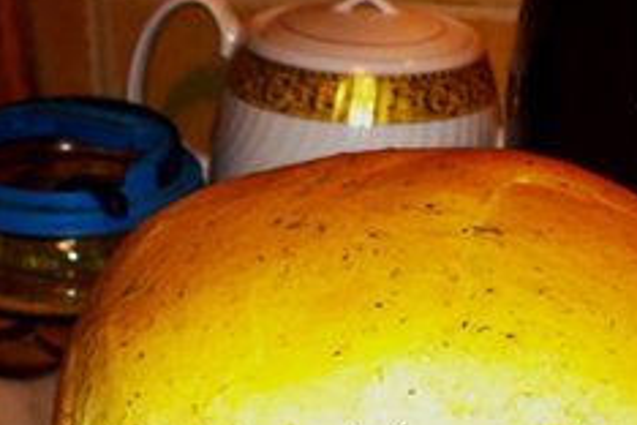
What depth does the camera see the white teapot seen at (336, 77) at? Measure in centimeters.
Estimated at 78.8 cm.
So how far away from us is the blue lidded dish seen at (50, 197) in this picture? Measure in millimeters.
Close to 831 mm.
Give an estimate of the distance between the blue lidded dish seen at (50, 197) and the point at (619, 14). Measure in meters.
Around 0.240 m, point to point.
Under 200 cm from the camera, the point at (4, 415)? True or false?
true
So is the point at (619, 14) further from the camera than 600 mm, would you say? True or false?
true
